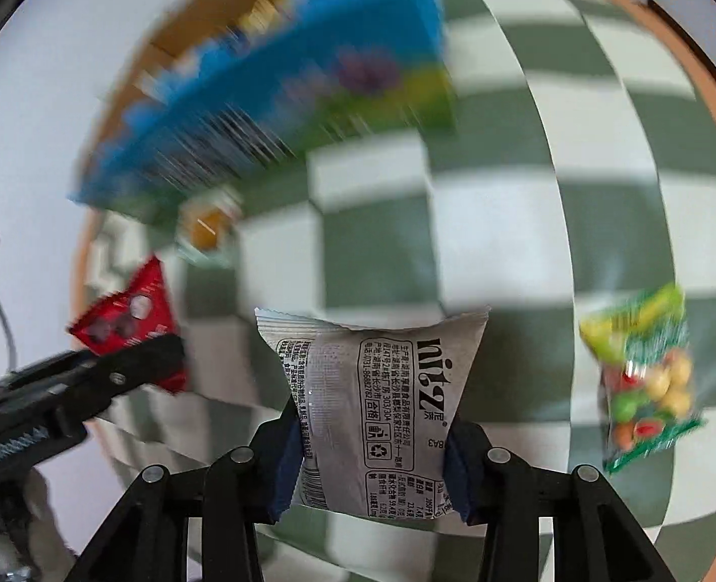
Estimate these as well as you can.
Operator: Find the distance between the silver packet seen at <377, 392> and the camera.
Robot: Estimated at 10.1 centimetres.
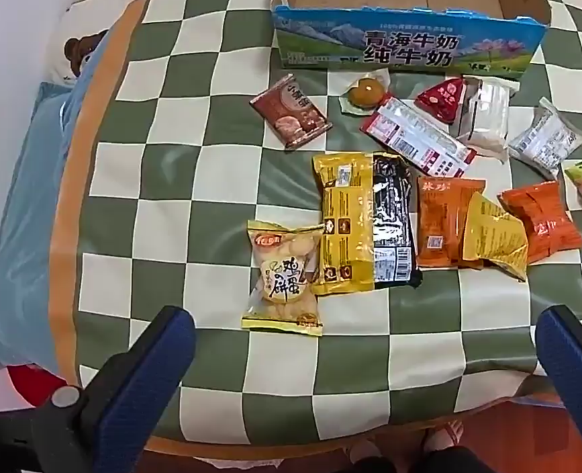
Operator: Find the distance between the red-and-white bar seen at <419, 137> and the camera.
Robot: Estimated at 42.7 centimetres.
